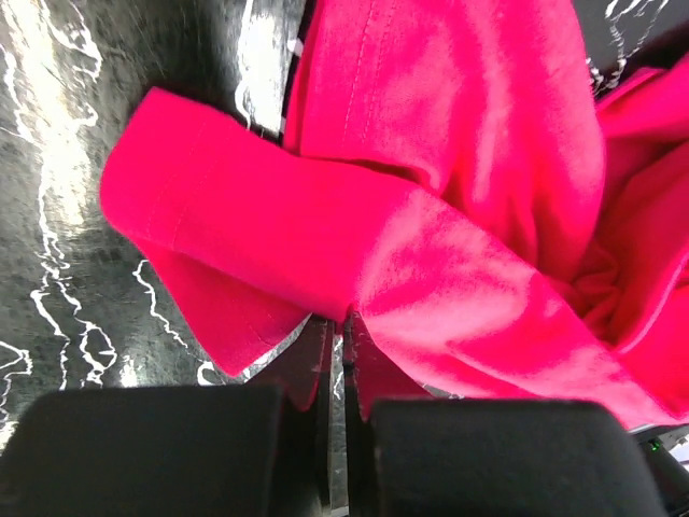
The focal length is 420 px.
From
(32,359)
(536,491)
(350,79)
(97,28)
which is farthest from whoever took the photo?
(32,359)

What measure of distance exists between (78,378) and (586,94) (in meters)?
0.23

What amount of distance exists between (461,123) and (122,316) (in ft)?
0.48

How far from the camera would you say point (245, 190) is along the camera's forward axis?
0.13m

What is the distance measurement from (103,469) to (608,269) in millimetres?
202

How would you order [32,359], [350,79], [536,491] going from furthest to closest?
[32,359] → [350,79] → [536,491]

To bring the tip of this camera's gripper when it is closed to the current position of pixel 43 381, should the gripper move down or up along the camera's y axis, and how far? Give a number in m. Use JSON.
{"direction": "down", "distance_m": 0.029}

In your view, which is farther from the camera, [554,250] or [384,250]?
[554,250]

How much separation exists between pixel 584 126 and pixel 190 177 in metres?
0.14

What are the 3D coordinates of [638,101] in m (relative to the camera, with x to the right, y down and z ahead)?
(0.122, -0.067, 0.173)

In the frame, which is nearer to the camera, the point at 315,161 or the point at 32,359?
the point at 315,161

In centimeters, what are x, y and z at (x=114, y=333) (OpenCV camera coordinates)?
(-9.3, 2.8, 16.7)

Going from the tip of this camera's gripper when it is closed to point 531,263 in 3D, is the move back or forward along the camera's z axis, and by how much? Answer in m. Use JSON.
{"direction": "forward", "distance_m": 0.033}

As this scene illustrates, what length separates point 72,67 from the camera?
4.46 inches

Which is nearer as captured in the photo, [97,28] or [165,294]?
[97,28]

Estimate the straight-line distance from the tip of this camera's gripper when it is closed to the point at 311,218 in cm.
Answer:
3.8

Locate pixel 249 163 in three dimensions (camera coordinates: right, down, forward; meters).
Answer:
(-0.031, -0.031, 0.132)

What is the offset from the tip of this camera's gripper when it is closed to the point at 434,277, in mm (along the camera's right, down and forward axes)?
(34, -14, 2)

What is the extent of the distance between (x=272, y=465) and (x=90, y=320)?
154 millimetres

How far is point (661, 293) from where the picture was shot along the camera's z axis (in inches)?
6.29

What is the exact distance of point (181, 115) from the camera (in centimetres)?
12.5

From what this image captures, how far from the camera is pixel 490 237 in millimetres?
157

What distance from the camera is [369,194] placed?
0.14m

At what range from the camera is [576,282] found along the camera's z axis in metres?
0.19

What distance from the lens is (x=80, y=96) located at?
0.386ft

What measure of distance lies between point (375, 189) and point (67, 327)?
0.13m

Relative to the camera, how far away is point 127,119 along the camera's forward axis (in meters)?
0.12
